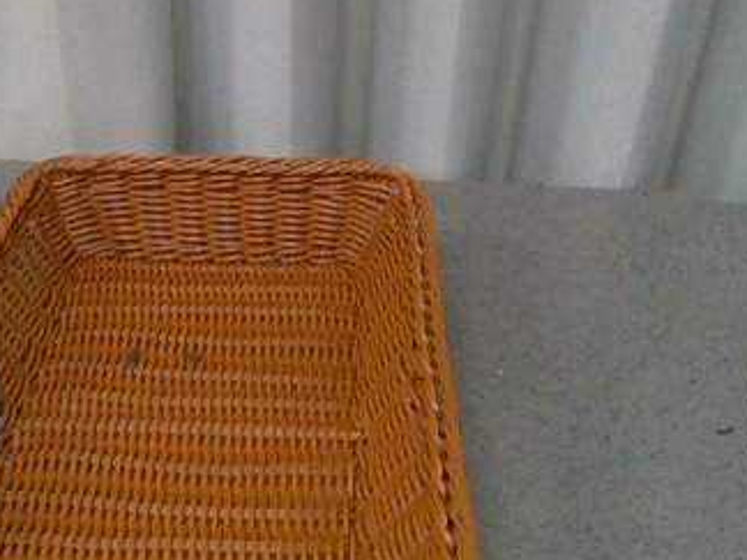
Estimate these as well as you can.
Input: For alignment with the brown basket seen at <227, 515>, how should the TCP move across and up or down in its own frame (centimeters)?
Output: 3.3 centimeters left / 26.7 centimeters down
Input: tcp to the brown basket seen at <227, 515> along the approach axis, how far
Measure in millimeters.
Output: 199 millimeters
